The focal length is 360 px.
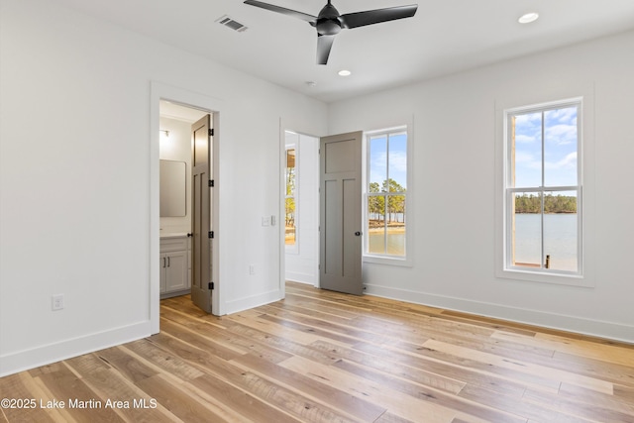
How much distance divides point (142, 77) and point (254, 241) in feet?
7.23

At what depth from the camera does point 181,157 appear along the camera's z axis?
5785 mm

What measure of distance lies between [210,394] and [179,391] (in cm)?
22

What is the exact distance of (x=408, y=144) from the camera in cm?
487

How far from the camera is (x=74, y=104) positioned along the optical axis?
3.06 m

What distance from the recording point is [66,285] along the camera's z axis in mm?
3000

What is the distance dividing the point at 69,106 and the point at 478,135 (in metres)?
4.21

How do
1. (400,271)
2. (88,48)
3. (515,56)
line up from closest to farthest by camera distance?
1. (88,48)
2. (515,56)
3. (400,271)

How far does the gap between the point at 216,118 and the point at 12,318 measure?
2660 mm

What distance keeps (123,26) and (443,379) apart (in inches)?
160

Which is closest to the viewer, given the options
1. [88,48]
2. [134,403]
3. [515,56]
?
[134,403]

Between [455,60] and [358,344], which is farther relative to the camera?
[455,60]

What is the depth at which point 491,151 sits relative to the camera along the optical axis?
4188 mm

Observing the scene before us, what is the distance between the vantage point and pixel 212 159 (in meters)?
4.22

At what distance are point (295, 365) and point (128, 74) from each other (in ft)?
9.96

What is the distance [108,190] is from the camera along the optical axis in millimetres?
3254

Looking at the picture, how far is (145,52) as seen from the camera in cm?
351

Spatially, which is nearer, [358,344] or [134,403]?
[134,403]

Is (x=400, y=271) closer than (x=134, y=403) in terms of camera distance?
No

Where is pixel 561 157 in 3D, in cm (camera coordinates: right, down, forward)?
(262, -58, 385)

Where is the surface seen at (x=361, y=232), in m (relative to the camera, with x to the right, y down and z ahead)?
(0.64, 0.30, 5.18)

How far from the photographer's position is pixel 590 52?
3590 millimetres

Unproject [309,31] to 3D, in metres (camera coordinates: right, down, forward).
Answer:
(-0.07, -1.70, 3.39)
